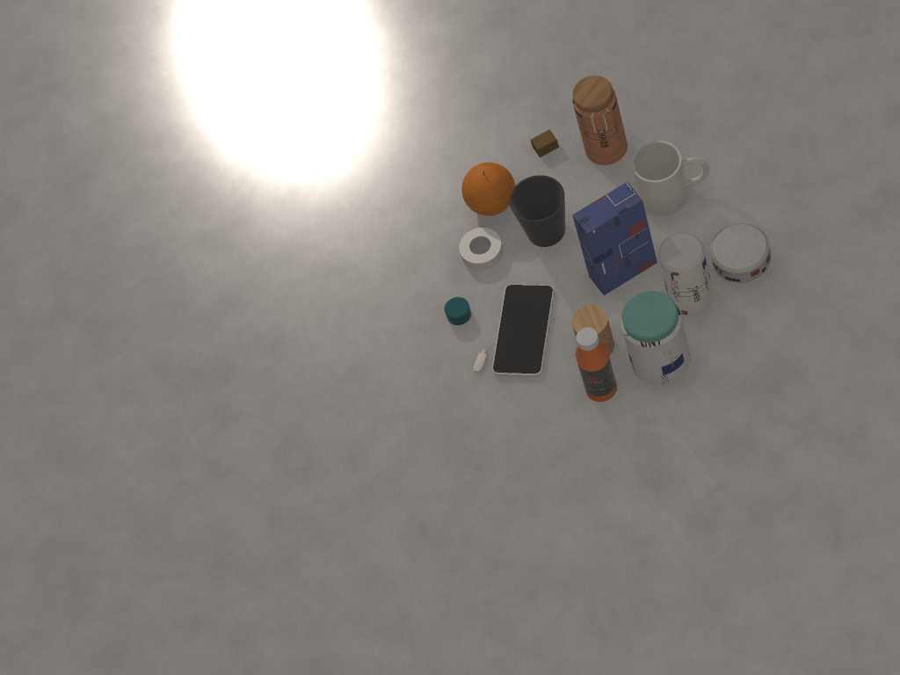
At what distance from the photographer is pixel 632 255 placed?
4599 mm

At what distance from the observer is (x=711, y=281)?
15.010 ft

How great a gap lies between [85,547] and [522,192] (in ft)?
2.672

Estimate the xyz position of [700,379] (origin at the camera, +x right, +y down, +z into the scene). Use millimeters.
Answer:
(355, 59, 4533)

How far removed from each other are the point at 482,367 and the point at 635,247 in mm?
278

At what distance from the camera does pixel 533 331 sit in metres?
4.616

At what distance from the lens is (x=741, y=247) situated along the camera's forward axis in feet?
15.075

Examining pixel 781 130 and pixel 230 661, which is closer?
pixel 230 661

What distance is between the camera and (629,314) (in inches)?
175.46

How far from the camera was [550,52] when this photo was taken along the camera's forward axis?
16.031 ft

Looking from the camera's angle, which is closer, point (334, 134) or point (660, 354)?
point (660, 354)

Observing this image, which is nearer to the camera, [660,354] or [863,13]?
[660,354]

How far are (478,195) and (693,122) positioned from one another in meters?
0.348

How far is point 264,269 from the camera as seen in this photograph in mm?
4771

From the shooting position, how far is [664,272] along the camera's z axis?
4520mm

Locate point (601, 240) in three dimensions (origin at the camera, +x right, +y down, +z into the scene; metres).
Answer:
(0.214, -0.137, 4.530)

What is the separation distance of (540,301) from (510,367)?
0.386 ft
